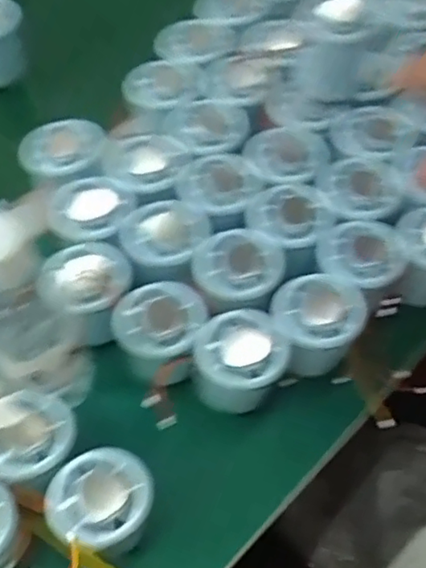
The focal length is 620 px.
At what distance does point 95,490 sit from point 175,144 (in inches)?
11.08

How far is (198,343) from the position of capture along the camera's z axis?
41.1cm

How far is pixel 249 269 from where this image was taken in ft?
1.484

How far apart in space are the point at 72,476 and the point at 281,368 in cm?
15.2

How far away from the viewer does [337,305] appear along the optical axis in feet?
1.429

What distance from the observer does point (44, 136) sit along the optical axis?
514 millimetres

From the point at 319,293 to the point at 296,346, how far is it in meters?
0.045

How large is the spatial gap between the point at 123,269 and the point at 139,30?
0.692 m

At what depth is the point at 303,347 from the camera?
1.373ft

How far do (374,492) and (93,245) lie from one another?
0.362 meters

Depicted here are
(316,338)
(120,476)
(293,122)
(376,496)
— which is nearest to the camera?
(120,476)

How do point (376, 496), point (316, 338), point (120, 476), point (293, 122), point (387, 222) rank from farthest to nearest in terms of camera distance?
1. point (376, 496)
2. point (293, 122)
3. point (387, 222)
4. point (316, 338)
5. point (120, 476)

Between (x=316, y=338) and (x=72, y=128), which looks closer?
(x=316, y=338)

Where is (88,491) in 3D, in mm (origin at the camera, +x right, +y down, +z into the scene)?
(-75, 125, 355)

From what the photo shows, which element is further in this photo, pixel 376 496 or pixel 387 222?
pixel 376 496

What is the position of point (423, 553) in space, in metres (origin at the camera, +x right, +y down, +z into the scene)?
(0.179, 0.229, 0.508)

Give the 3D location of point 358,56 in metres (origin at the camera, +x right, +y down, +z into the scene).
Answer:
(0.120, -0.186, 0.567)

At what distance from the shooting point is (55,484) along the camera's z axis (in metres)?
0.357

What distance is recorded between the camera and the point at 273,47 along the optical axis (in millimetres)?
591

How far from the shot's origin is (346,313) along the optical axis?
43.3cm

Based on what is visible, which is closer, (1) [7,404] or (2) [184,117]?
(1) [7,404]

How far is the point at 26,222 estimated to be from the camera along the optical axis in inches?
18.52

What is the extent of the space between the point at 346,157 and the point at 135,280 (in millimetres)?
197
